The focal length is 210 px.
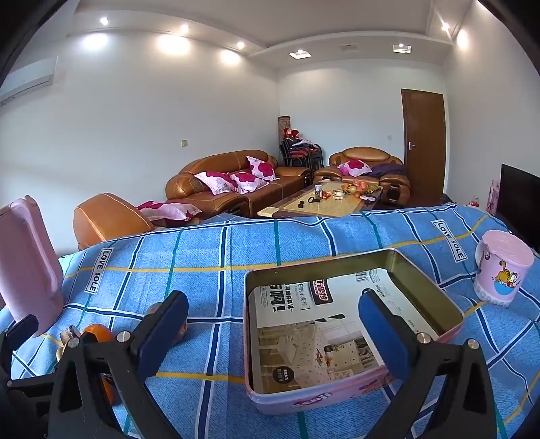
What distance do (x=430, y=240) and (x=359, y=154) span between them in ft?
11.57

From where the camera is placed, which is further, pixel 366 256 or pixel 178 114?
pixel 178 114

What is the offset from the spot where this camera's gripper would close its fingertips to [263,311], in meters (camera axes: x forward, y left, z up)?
(0.097, 0.011, -0.053)

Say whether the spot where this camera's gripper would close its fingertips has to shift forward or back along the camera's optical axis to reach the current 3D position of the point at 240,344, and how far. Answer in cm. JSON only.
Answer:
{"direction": "forward", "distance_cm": 5.7}

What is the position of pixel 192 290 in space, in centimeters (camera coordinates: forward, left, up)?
(25.4, 10.7, -7.7)

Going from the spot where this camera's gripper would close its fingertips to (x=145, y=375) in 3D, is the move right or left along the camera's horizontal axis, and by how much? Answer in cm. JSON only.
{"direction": "left", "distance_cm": 4.9}

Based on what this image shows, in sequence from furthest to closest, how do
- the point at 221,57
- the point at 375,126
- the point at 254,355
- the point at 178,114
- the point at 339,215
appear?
the point at 375,126, the point at 221,57, the point at 178,114, the point at 339,215, the point at 254,355

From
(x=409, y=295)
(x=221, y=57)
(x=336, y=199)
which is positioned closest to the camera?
(x=409, y=295)

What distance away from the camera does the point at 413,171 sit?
3.14 metres

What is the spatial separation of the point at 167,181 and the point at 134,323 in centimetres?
242.4

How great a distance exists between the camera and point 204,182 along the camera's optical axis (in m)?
2.16

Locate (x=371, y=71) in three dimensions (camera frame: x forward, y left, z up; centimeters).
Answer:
(274.8, -191.9, 310.7)

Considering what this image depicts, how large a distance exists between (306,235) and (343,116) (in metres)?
4.10

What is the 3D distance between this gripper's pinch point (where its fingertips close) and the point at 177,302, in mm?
61

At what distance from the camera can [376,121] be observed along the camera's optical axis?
315.2cm

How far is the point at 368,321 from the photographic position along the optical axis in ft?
0.30

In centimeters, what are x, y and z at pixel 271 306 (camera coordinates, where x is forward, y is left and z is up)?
(23.2, 0.1, -8.6)

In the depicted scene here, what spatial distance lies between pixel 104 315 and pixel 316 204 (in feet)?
5.01

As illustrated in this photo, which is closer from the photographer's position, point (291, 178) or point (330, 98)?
point (291, 178)

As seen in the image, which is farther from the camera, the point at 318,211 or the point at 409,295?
the point at 318,211

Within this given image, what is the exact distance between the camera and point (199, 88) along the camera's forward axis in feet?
7.44

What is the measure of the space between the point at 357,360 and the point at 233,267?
0.20m

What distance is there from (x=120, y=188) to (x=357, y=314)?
235.8 centimetres

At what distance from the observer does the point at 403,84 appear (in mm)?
2556

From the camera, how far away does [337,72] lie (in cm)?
308.1

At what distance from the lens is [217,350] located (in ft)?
0.58

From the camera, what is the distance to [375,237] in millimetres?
288
